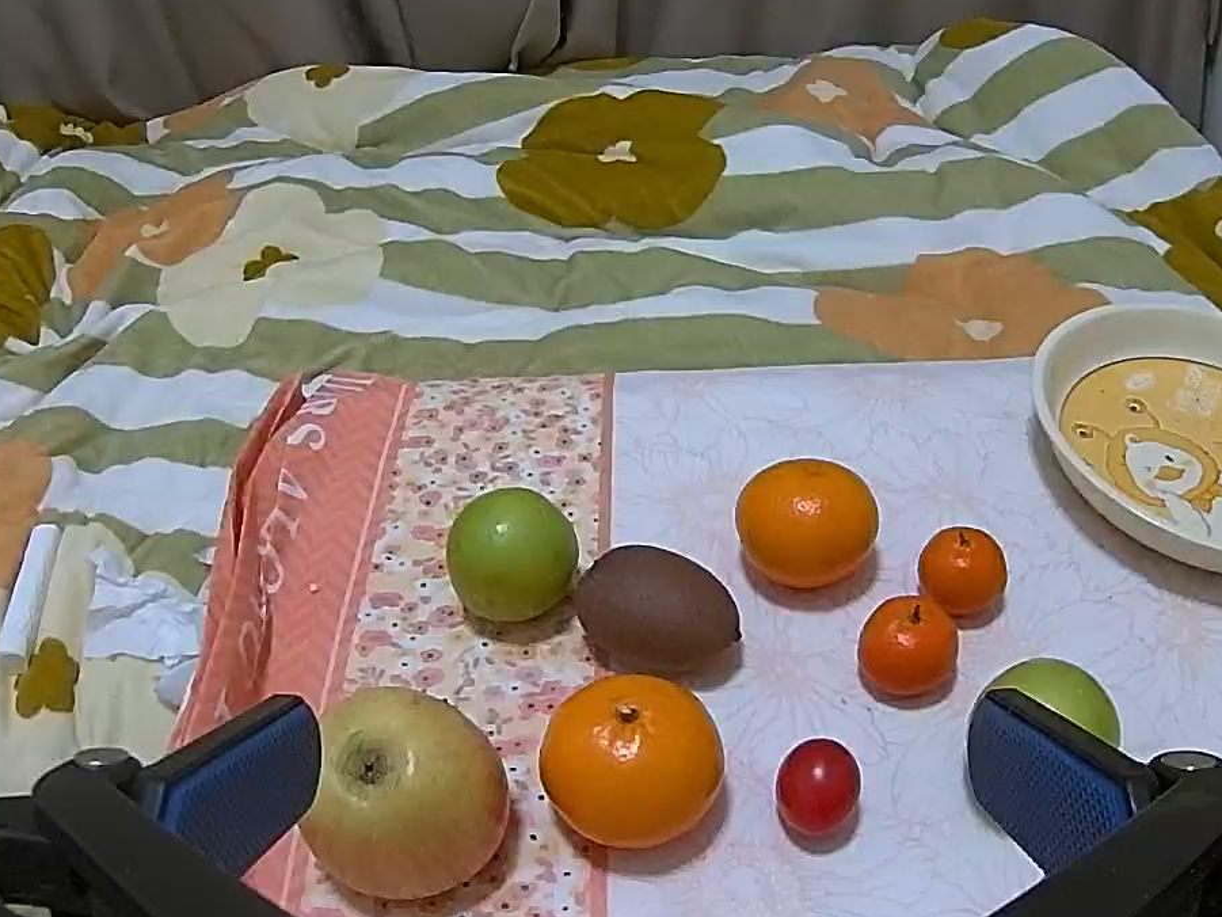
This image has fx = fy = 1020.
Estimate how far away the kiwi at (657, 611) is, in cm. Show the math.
Actual span ≈ 6.4 cm
Opposite edges: (574, 602), (740, 620)
Apparent span = √((740 − 574)² + (620 − 602)²) = 167 px
Depth = focal length × actual span / apparent span = 1020 × 6.4 / 167 = 39.1 cm
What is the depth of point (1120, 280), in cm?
88.5
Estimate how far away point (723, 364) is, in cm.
84.5
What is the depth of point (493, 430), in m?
0.514
